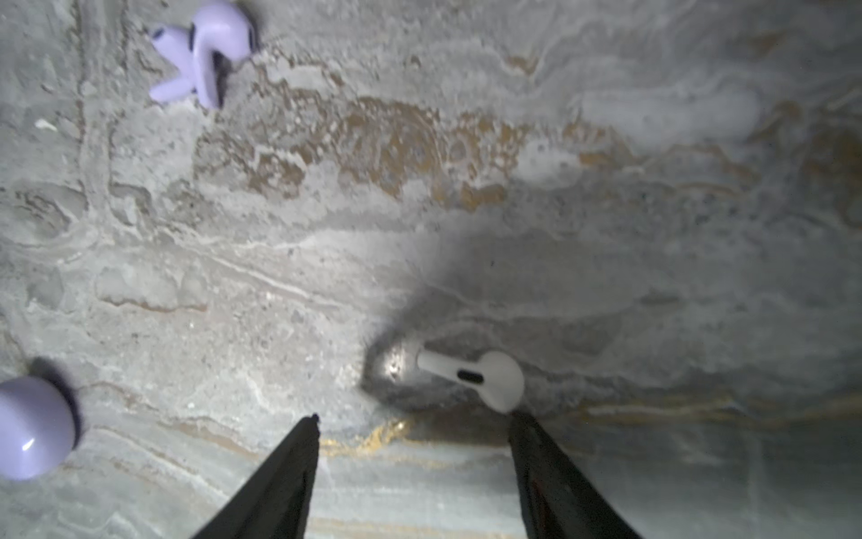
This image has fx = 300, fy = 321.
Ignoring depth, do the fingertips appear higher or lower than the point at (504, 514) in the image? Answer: Higher
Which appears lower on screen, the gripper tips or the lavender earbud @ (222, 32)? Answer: The gripper tips
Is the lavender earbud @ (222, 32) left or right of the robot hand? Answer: Left
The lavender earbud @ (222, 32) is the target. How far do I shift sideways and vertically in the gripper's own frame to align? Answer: Left: 0.059m; up: 0.106m
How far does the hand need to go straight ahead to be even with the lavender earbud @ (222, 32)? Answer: 0.055m
